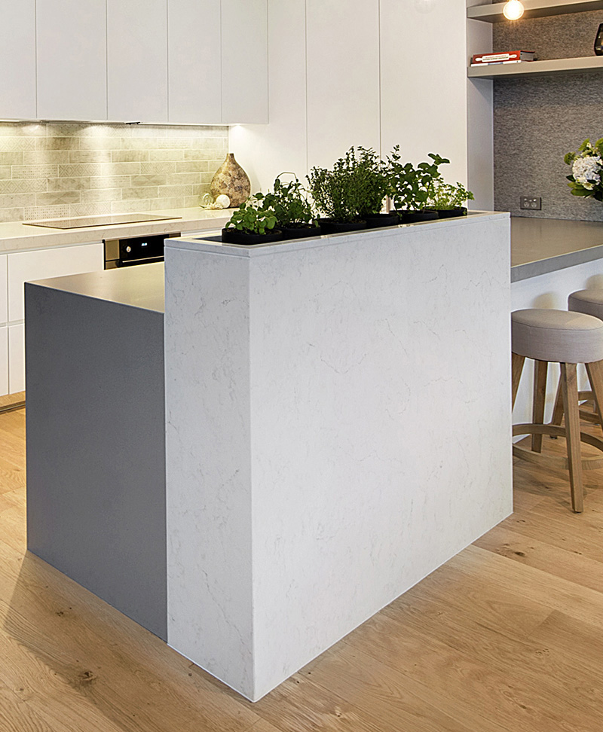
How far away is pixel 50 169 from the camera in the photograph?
4.65 meters

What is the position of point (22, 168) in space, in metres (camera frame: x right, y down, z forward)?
(-1.63, -1.16, 4.50)

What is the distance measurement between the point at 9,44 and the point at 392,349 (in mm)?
2967

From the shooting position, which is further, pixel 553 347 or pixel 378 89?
pixel 378 89

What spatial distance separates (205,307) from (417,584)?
1130mm

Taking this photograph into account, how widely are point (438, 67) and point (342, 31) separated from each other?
747 millimetres

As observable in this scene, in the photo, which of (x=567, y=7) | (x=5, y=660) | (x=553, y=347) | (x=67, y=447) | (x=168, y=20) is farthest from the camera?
(x=168, y=20)

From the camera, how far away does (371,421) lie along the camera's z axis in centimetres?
204

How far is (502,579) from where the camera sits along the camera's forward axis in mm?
2326

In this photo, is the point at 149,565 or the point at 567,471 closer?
the point at 149,565

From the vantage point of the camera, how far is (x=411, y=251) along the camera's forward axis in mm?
2092

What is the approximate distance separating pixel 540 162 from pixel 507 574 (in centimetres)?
280

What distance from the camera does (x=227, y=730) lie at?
1.70 meters

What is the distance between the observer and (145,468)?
2012 millimetres

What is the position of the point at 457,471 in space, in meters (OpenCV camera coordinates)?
(0.49, 0.33, 2.41)

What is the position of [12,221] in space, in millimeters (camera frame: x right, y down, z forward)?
(-1702, -854, 4527)

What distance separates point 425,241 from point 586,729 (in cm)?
126

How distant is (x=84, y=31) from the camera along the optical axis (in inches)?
166

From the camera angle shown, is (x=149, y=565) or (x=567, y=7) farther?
(x=567, y=7)

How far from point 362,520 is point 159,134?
3.87m

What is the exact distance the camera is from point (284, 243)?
1.70 metres

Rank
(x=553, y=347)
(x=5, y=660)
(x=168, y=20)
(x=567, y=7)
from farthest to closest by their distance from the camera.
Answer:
(x=168, y=20) → (x=567, y=7) → (x=553, y=347) → (x=5, y=660)

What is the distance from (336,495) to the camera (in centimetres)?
195
